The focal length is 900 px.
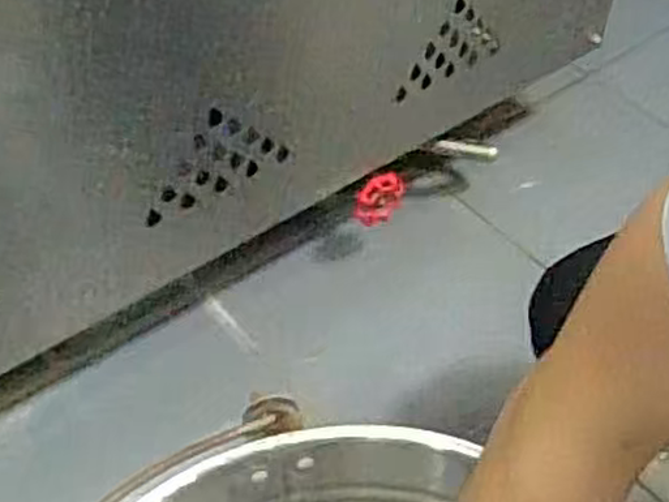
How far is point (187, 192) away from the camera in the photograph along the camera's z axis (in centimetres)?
67.5

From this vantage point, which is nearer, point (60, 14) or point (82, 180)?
point (60, 14)

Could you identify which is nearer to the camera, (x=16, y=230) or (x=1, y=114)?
(x=1, y=114)

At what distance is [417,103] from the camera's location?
2.618 feet

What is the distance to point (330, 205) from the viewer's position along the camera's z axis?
31.91 inches

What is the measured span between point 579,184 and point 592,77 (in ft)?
0.591

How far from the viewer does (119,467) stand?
0.774m

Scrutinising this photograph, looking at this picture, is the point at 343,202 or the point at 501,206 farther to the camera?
the point at 501,206

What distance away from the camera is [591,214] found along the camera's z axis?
966mm

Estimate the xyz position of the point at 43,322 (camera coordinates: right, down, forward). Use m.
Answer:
(-0.206, 0.051, 0.650)

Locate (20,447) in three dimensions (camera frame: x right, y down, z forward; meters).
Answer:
(-0.260, 0.163, 0.762)

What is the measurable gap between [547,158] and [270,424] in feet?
2.103

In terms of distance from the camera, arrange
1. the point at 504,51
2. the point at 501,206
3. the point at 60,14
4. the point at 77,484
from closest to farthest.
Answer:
the point at 60,14, the point at 77,484, the point at 504,51, the point at 501,206

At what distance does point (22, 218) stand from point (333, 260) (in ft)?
1.245

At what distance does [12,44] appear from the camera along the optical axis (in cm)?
51.6

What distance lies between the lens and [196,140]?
25.60 inches

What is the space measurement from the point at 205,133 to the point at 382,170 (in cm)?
22.2

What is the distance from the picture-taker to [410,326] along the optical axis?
904 millimetres

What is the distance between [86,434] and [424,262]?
37.1 centimetres

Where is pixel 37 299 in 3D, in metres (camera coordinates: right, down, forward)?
(-0.206, 0.033, 0.636)

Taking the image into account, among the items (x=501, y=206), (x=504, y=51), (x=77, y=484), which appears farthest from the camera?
(x=501, y=206)

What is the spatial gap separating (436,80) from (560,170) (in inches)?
10.94

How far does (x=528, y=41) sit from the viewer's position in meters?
0.853
